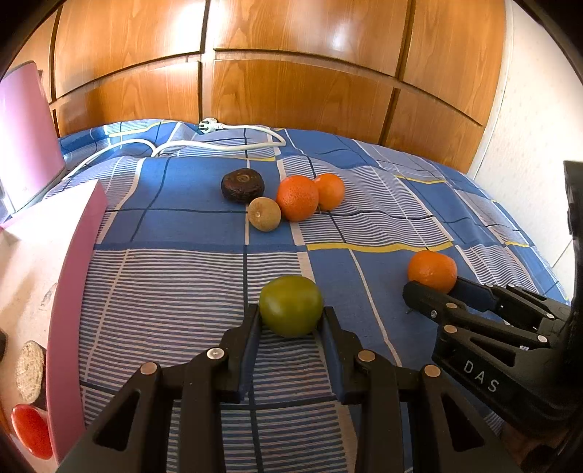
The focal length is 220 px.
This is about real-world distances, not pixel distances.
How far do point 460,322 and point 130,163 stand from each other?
0.330 m

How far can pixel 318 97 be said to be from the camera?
34.8 cm

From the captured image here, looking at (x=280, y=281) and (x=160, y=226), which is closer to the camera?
(x=280, y=281)

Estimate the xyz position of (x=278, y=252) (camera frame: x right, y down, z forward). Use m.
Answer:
(-0.007, -0.001, 0.158)

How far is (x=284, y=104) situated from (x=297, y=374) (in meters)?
0.423

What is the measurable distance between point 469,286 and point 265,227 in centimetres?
16.3

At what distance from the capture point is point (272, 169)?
24.7 centimetres

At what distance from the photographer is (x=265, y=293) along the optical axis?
0.107 metres

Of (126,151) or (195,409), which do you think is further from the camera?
(126,151)

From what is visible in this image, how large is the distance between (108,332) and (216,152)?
0.233 m

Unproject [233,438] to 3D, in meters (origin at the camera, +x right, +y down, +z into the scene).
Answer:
(-0.024, 0.080, 0.069)

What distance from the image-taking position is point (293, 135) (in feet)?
1.140

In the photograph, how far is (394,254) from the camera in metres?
0.173

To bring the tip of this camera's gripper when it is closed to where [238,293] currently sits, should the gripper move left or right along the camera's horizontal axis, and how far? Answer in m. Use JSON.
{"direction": "left", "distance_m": 0.030}

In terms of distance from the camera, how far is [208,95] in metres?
0.313

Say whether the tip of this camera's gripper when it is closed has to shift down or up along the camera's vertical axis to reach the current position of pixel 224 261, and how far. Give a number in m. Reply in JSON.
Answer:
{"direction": "up", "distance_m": 0.029}

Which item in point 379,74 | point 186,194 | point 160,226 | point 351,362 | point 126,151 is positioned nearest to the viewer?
point 351,362

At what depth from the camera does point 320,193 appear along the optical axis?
0.192 metres

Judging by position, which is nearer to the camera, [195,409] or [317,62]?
[195,409]

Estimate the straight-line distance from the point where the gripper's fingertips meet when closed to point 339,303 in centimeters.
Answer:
3.1

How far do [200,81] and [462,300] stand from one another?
0.480m

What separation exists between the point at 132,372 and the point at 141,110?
0.441m

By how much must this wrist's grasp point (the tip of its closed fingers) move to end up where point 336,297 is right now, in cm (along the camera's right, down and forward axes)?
(3.0, -0.7, 0.5)

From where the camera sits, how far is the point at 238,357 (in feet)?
0.251

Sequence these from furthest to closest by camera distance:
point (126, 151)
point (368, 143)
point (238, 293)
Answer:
point (368, 143)
point (126, 151)
point (238, 293)

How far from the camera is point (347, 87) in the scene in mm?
336

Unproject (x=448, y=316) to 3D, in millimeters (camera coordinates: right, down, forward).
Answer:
(83, 33, 92)
